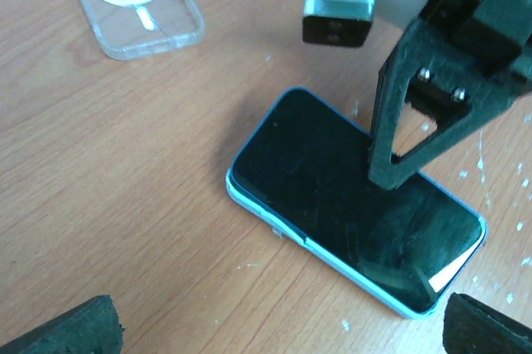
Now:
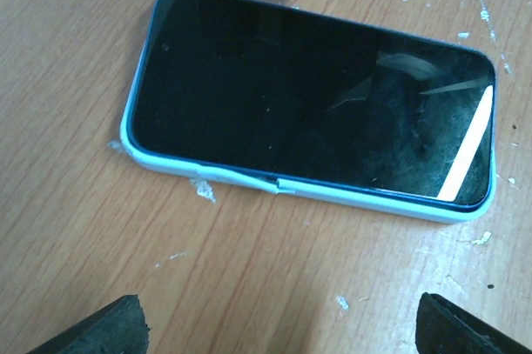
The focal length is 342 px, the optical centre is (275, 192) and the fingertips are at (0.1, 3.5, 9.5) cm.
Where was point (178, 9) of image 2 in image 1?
[293, 102]
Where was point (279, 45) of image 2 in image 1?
[340, 148]
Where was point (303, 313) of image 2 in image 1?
[319, 324]
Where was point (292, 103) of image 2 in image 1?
[334, 194]
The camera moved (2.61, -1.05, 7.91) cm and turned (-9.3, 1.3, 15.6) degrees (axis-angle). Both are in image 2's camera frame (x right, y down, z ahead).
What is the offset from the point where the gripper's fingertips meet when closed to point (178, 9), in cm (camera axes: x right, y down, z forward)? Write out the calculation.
In image 1: (293, 102)
Lens distortion: small
With the camera's turn undone = (293, 102) rotated by (9.3, -1.3, -15.6) degrees = (252, 40)
Disparity in x = 252 − 178 = 74 px
Pixels from centre = 252 − 275 = -23 px
Depth = (focal length × move right − pixels from centre × move ahead) / disparity = (342 × 2.61 − (-23) × 7.91) / 74 = (892.62 − (-181.93)) / 74 = 1074.55 / 74 = 14.5 cm
Right of the camera = (x − centre x) × depth / focal length = (178 − 275) × 14.5 / 342 = -4.1 cm
Down from the camera = (y − centre y) × depth / focal length = (9 − 192) × 14.5 / 342 = -7.8 cm
From the fingertips = (right, down, depth) − fingertips = (-4.1, -7.8, 14.5) − (0.1, 3.5, 9.5) = (-4.2, -11.3, 5.0) cm
Between the fingers? no
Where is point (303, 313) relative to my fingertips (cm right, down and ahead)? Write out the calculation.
In image 1: (319, 324)
Lens distortion: small
With the camera's turn undone = (319, 324) rotated by (9.3, -1.3, -15.6) degrees = (334, 249)
Disparity in y = 249 − 313 = -64 px
Pixels from centre = 249 − 192 = 57 px
Depth = (focal length × move down − pixels from centre × move ahead) / disparity = (342 × (-1.05) − 57 × 7.91) / (-64) = (-359.1 − 450.87) / (-64) = -809.97 / (-64) = 12.7 cm
Right of the camera = (x − centre x) × depth / focal length = (303 − 275) × 12.7 / 342 = 1.0 cm
Down from the camera = (y − centre y) × depth / focal length = (313 − 192) × 12.7 / 342 = 4.5 cm
From the fingertips = (right, down, depth) − fingertips = (1.0, 4.5, 12.7) − (0.1, 3.5, 9.5) = (0.9, 1.0, 3.2) cm
Between the fingers? no
